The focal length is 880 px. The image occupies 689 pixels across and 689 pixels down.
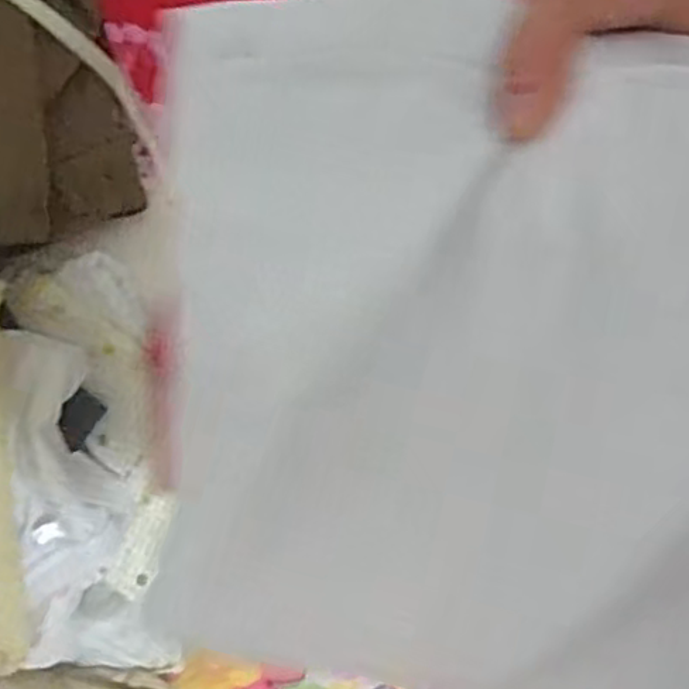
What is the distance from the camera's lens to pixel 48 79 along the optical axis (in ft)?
2.087

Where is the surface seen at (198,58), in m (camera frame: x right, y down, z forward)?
(-0.049, -0.096, 0.293)

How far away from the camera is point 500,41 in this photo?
0.302 metres

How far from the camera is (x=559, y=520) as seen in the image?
0.290 m

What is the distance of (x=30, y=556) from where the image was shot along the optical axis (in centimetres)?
57.6

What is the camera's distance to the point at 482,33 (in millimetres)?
302

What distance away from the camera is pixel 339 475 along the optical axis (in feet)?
0.939

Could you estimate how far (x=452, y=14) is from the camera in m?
0.303

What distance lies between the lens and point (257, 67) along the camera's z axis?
287mm

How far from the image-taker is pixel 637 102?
28.6cm

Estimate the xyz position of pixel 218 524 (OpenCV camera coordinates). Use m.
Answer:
(-0.042, 0.059, 0.293)
